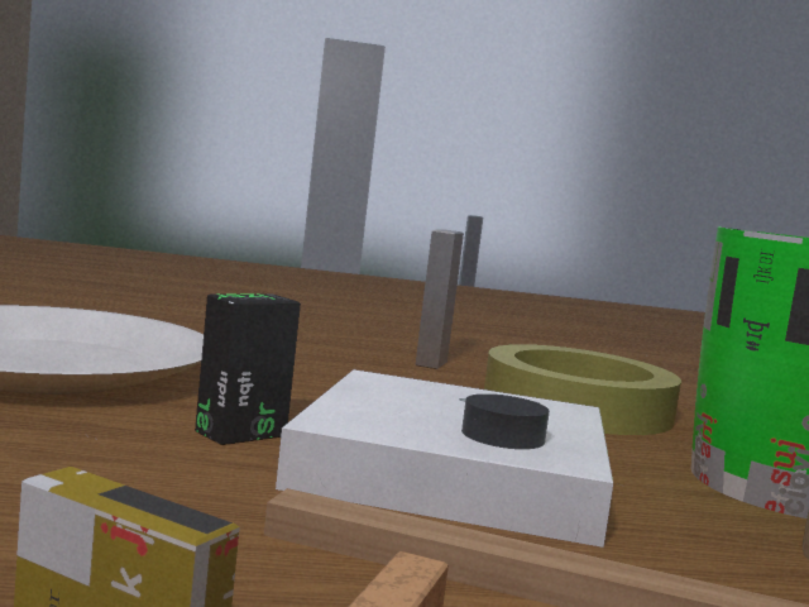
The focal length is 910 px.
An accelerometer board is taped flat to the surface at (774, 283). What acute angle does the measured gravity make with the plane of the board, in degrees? 1
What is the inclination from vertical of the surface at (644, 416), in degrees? 0
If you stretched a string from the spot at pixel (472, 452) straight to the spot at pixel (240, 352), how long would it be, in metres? 0.103
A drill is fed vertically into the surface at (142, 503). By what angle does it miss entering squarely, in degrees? 0
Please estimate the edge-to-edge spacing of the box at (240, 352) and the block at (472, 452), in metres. 0.015
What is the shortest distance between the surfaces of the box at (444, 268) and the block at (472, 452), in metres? 0.139
